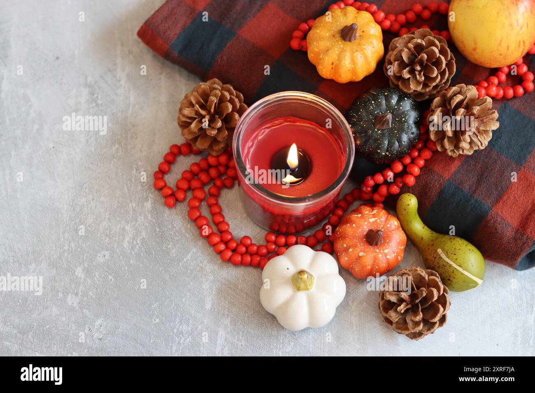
The object referred to as the green gourd near <442, 249> is roughly 0.082m long.
The yellow speckled pumpkin near <345, 45> measures 0.057m across.
The lit candle in glass jar near <291, 160> is roughly 0.084m across.
A gripper closing on the white ceramic pumpkin near <301, 288> needs an opening of about 0.059m.
The distance from the camera to the green gourd near <442, 249> is 0.566m.
Taking depth into account, the lit candle in glass jar near <291, 160> and the green gourd near <442, 249> are 0.126m apart.
From the look of it, the white ceramic pumpkin near <301, 288> is 0.544m from the camera.
From the look of it, the yellow speckled pumpkin near <345, 45> is 0.567m from the camera.
